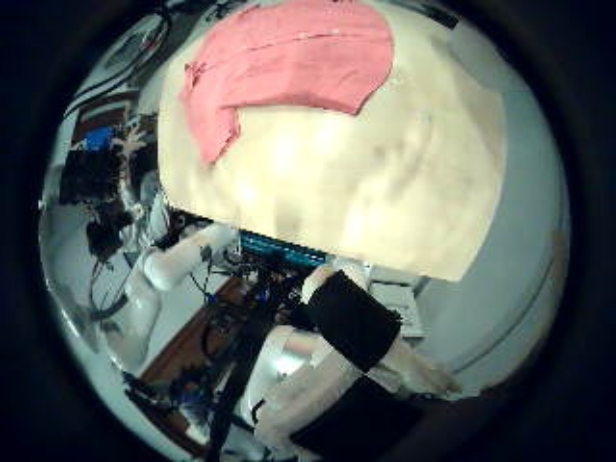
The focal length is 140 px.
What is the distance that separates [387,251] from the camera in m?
0.312

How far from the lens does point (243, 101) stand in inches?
9.15

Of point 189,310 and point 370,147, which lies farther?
point 189,310

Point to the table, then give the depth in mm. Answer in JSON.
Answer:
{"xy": [366, 174], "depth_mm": 262}

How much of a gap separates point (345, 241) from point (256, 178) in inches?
10.55

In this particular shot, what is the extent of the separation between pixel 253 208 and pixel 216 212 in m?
0.164

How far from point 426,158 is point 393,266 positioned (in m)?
0.260

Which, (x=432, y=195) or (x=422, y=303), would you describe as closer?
(x=432, y=195)

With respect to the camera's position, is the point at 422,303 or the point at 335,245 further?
the point at 422,303

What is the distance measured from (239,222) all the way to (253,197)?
0.105 m

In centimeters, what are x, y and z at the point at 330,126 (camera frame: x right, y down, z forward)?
(5.3, -19.7, 24.4)

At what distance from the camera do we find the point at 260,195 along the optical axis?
0.361 metres

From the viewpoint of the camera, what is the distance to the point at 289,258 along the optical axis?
486 mm

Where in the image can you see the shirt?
[289,62]

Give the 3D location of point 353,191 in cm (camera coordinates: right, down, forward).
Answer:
(10.4, -7.4, 28.5)

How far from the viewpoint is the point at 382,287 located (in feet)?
3.564

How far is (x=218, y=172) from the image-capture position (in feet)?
1.224

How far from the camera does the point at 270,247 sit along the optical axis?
49.2cm

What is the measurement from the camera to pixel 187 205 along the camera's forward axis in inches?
19.26
